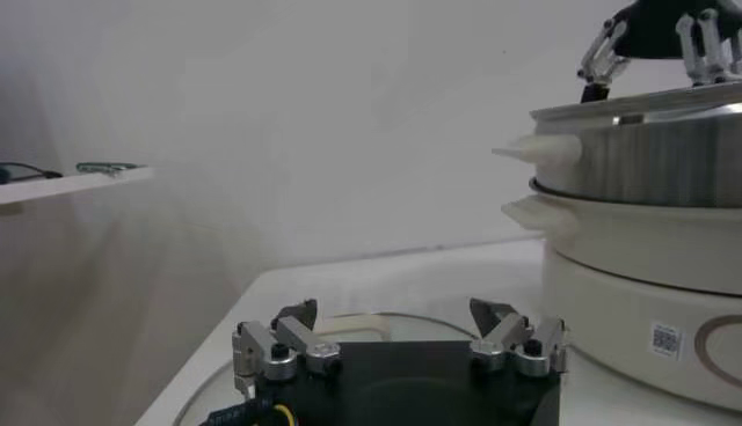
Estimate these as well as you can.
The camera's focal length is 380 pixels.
### Whats the length of the cream handle near (537,214)
Report lengths in inches. Tell me briefly.
Roughly 2.7 inches.

### Find the depth of the cream handle near (537,214). Report lengths in inches. Tell me briefly.
Maybe 12.7 inches.

